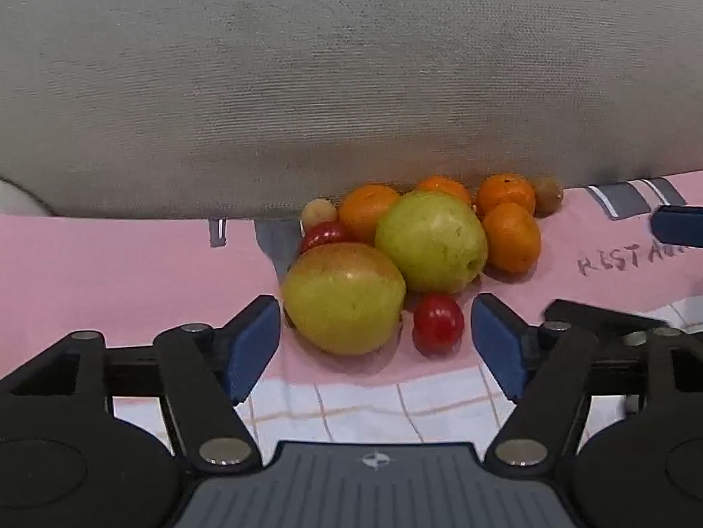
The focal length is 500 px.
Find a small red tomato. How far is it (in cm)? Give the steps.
Position in the image: (438, 321)
Edges: (437, 357), (439, 294)
Size in the image = sqrt((439 - 437)^2 + (357 - 294)^2) = 63 px
Physical size ≈ 3.4 cm
Distance = focal length * physical size / size in the image = 500 * 3.4 / 63 = 27.0 cm
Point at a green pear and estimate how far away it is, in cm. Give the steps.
Position in the image: (430, 241)
Edges: (400, 198), (467, 284)
Size in the image = sqrt((467 - 400)^2 + (284 - 198)^2) = 109 px
Physical size ≈ 6.0 cm
Distance = focal length * physical size / size in the image = 500 * 6.0 / 109 = 27.5 cm
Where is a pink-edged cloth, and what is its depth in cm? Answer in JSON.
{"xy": [116, 267], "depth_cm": 27.7}
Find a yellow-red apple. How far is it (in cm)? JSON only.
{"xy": [343, 308], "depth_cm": 23.6}
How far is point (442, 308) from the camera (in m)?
0.254
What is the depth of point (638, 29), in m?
0.311
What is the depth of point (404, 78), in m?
0.302
